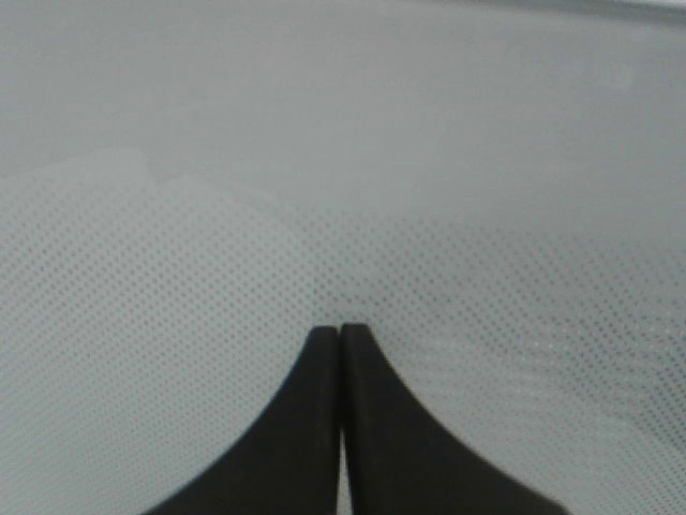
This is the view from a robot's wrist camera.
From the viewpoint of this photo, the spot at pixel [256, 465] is 0.069m away.
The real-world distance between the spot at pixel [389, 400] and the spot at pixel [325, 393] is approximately 0.011m.
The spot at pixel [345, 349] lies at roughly 0.104m from the camera.
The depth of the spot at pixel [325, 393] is 0.089m.
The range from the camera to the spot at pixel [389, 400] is 0.085m.
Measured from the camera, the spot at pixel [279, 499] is 0.061m away.
